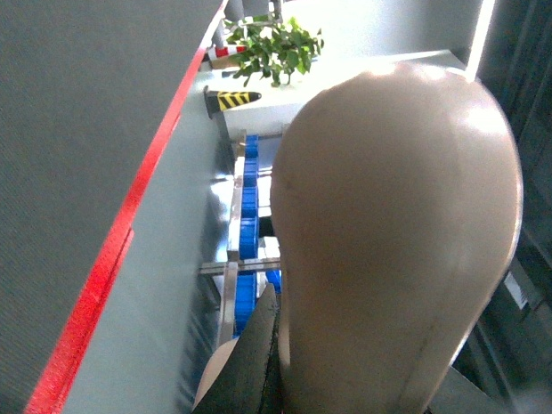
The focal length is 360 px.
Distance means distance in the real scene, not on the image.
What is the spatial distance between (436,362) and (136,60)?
1.598 ft

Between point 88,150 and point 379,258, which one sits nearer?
point 379,258

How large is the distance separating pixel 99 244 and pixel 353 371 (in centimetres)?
30.7

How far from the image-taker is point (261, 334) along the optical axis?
80 millimetres

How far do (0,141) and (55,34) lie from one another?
121 mm

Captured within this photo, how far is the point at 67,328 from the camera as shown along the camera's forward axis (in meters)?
0.266

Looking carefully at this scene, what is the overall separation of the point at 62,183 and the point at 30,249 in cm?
6.1

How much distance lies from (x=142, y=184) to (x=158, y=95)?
0.519 ft

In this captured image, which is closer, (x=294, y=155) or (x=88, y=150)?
(x=294, y=155)

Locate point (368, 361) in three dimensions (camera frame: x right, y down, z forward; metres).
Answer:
(0.016, 0.027, 0.060)

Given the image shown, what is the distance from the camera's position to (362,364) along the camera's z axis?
0.061 metres

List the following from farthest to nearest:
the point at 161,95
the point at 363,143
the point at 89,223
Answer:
the point at 161,95 > the point at 89,223 > the point at 363,143

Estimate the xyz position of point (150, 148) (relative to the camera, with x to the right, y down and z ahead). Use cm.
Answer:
(-15.9, -7.5, 45.6)

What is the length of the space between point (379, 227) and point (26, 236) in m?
0.260

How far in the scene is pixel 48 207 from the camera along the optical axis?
0.263 meters

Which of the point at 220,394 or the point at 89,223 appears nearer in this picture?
the point at 220,394

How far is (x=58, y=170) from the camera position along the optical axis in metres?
0.278

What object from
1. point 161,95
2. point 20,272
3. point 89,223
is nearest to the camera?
point 20,272

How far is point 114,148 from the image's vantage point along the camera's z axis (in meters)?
0.367

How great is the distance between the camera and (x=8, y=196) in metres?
0.229

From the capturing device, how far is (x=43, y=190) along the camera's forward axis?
0.260 meters

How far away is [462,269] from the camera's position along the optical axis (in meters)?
0.055

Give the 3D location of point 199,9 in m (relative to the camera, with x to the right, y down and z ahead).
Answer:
(-0.170, -0.444, 0.810)
